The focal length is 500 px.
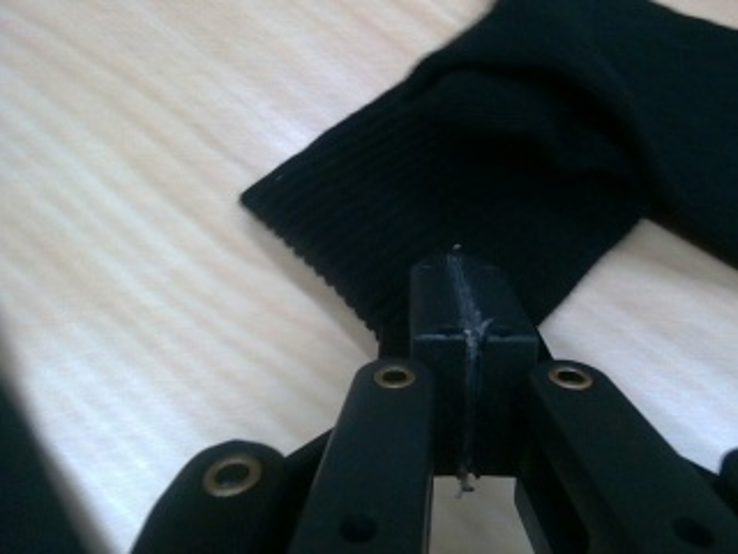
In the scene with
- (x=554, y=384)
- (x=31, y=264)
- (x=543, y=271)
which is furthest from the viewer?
(x=31, y=264)

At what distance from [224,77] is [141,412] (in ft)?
0.306

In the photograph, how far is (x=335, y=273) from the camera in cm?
10.6

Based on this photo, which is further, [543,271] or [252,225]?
[252,225]

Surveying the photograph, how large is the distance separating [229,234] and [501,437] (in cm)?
8.2

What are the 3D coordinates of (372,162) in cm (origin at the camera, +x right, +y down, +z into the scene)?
(0.1, -2.6, 11.6)

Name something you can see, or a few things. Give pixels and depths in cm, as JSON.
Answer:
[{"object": "ribbed cuff", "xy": [515, 174], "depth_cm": 11.3}]

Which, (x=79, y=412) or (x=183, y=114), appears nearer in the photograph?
(x=79, y=412)

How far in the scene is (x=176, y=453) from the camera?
10.9 cm

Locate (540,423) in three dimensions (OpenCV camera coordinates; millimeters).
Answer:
(24, 20, 68)

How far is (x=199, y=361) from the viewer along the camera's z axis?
116 mm

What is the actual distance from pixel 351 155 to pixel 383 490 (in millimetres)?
82

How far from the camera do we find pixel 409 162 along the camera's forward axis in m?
0.115

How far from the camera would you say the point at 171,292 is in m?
0.123

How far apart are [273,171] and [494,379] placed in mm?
83

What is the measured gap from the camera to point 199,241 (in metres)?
0.127

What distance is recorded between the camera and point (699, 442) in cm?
10.4

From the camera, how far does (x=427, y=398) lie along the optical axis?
0.226 feet
